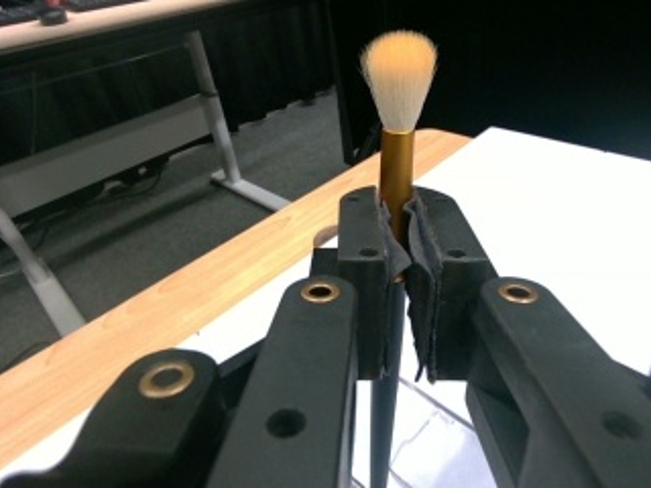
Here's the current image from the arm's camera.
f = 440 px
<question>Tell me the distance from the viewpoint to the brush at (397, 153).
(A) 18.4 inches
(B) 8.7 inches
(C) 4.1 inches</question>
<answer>(C)</answer>
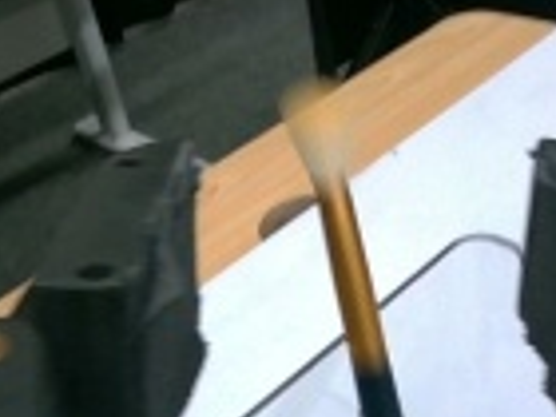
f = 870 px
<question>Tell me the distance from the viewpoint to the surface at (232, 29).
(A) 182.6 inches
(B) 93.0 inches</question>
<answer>(B)</answer>
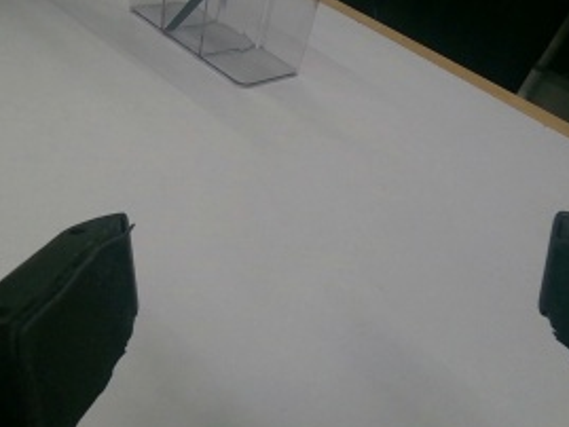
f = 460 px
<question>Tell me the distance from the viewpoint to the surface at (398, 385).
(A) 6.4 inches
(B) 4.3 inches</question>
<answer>(A)</answer>
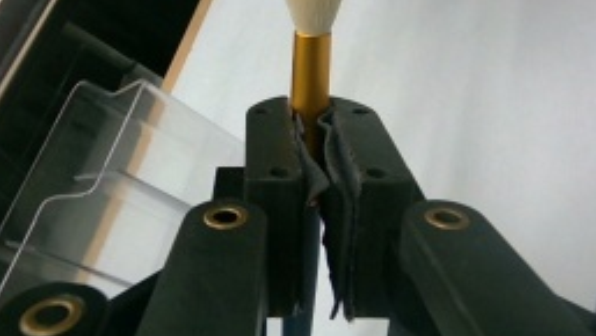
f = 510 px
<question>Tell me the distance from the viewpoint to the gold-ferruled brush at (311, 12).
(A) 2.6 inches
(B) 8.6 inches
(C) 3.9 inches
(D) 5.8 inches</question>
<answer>(C)</answer>
